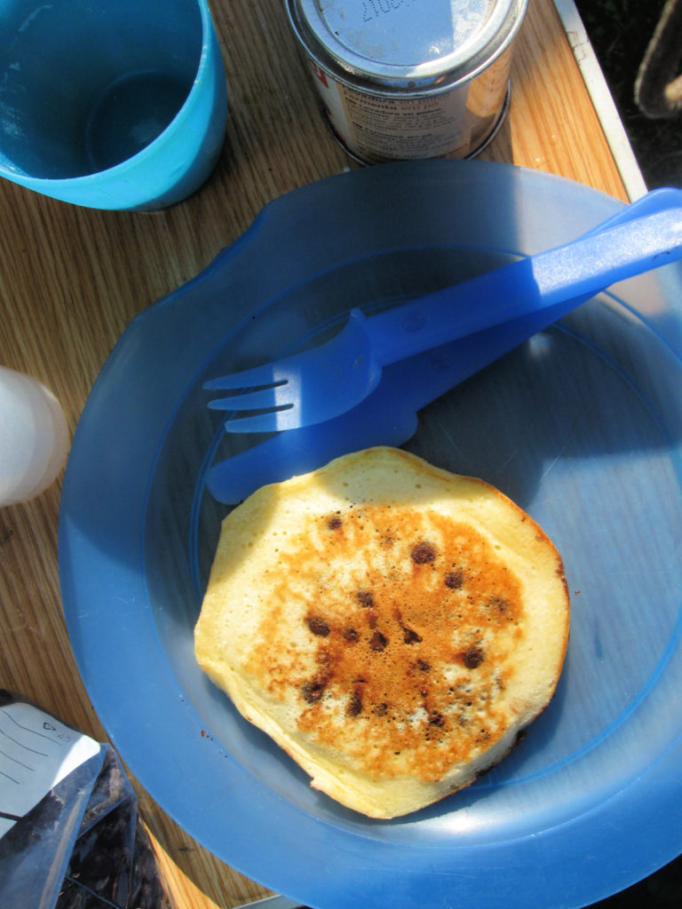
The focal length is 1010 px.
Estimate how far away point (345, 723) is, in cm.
34.1
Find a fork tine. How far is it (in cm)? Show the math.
Position in the image: (255, 399)
Opposite edges: (206, 406), (290, 395)
Size in pixels = √((290 − 206)² + (406 − 395)²) = 85 px
True size ≈ 2.9 cm
Depth = focal length × true size ÷ size in pixels = 1010 × 2.9 ÷ 85 = 34.5 cm
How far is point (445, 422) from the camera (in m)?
0.351
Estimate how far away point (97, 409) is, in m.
0.345
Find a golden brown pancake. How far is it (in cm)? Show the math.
Position in the image: (385, 626)
Opposite edges: (217, 555), (552, 693)
Size in pixels = √((552 − 217)² + (693 − 555)²) = 362 px
True size ≈ 12.2 cm
Depth = focal length × true size ÷ size in pixels = 1010 × 12.2 ÷ 362 = 34.0 cm
